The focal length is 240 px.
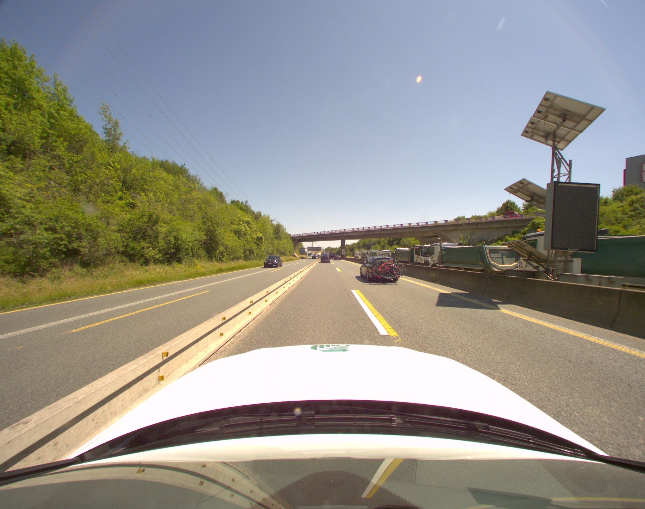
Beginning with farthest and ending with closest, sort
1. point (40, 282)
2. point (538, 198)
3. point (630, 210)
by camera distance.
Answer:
point (630, 210)
point (40, 282)
point (538, 198)

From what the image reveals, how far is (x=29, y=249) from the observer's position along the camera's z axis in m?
10.6

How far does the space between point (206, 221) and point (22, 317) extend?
22.1 metres

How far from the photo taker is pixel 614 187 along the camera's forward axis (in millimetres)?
46117

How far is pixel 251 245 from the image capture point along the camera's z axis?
127ft

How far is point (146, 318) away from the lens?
5880 mm

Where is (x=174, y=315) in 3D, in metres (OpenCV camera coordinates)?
(-3.91, 1.59, 6.17)

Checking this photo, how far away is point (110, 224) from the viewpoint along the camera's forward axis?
15838mm

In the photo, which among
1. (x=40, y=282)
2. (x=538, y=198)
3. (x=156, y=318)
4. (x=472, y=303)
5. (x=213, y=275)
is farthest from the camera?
(x=213, y=275)

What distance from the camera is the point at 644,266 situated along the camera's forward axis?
716 centimetres

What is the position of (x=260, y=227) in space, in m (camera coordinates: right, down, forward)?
(-15.29, -5.84, 55.79)

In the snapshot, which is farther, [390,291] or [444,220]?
[444,220]

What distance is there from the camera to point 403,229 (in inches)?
2507

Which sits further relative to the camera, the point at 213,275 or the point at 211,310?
the point at 213,275

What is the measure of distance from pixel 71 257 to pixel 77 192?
6208 millimetres

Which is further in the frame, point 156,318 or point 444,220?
point 444,220

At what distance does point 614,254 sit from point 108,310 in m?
15.8

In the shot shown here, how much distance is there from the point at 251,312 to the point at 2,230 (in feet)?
42.1

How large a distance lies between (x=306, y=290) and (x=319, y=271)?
11708 mm

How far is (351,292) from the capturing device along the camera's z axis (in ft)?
31.2

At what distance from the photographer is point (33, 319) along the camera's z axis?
5.97 metres

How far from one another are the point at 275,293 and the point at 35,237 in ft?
35.4

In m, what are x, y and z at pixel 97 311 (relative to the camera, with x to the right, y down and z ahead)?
(-6.61, 1.66, 6.96)
